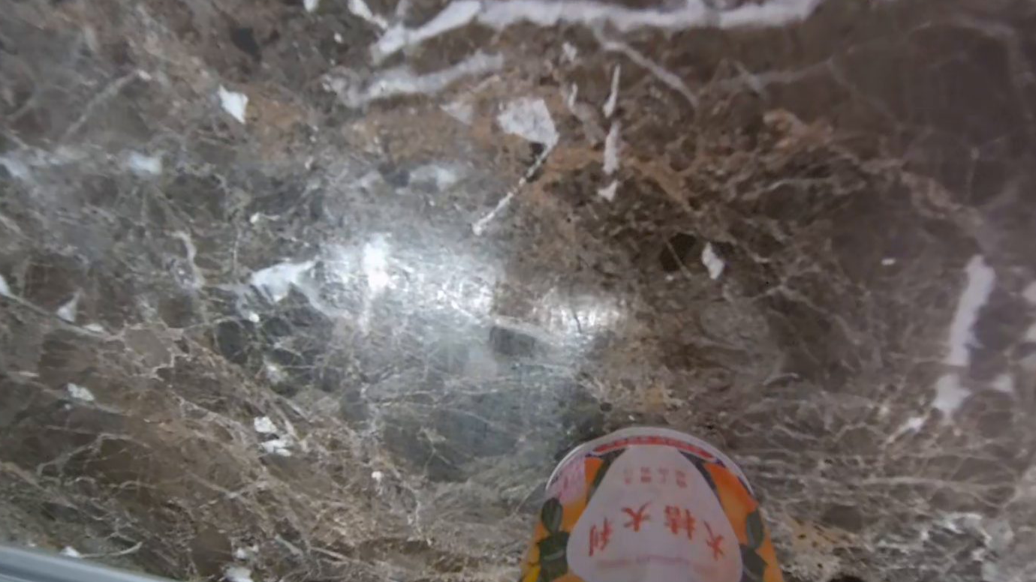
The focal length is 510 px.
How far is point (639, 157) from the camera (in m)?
0.116
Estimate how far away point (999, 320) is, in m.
0.120
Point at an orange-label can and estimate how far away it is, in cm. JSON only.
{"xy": [651, 564], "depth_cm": 10.0}
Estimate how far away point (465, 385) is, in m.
0.146
